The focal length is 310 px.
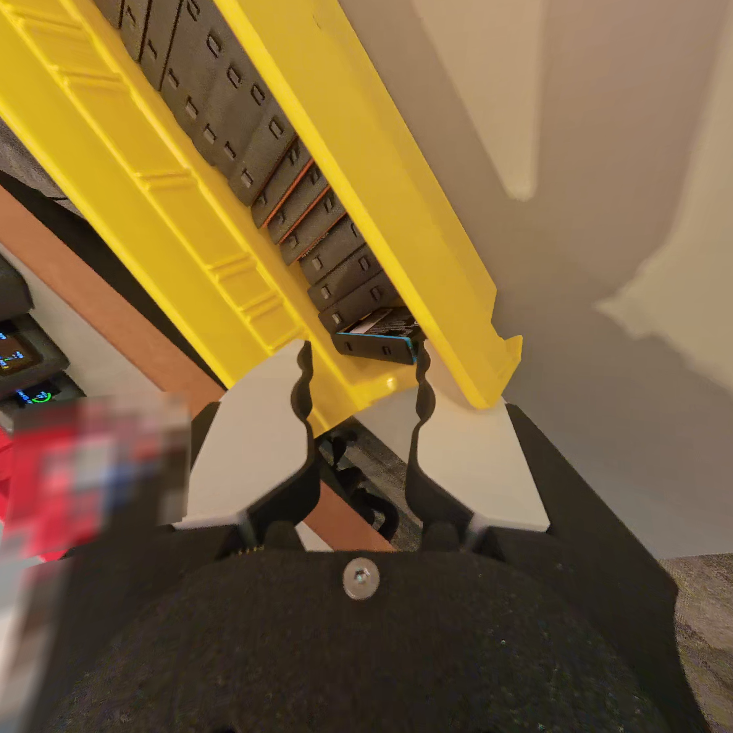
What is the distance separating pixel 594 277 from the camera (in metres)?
0.139

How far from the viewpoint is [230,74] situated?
0.126 meters

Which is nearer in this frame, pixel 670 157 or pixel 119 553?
pixel 119 553

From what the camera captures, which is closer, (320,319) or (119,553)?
(119,553)

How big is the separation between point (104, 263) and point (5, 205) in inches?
2.53

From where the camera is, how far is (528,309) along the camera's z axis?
0.159 m

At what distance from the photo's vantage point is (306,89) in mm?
70

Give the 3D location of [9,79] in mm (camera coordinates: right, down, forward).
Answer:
(-134, -108, 115)

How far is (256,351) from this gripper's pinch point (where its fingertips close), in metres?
0.054

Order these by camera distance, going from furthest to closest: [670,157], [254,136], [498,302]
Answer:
[498,302] > [254,136] > [670,157]

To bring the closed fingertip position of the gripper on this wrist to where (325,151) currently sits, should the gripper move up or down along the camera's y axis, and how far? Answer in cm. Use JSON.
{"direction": "up", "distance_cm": 3.9}

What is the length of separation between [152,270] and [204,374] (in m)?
0.120

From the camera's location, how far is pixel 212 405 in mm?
90

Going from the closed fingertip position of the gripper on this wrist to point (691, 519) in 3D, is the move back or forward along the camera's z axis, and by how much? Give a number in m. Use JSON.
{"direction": "forward", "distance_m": 0.031}

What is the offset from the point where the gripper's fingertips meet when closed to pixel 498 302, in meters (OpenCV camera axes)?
(0.072, -0.025, 0.021)

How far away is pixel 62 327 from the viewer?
24.5 cm

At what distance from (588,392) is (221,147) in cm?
22.3

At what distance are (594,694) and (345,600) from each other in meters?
0.033

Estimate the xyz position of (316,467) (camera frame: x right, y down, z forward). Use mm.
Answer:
(-12, 25, 77)

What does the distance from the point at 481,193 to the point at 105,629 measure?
0.180 meters

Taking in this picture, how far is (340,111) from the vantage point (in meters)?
0.081

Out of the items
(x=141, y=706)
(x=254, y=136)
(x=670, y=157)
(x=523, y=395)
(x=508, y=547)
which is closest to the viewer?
(x=141, y=706)

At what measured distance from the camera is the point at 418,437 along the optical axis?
0.080 metres

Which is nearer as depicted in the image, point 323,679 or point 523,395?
point 323,679

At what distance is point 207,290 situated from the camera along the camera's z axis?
143mm

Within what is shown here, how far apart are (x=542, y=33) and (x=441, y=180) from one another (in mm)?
55

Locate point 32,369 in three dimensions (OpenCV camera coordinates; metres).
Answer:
(-0.283, 0.003, 0.261)
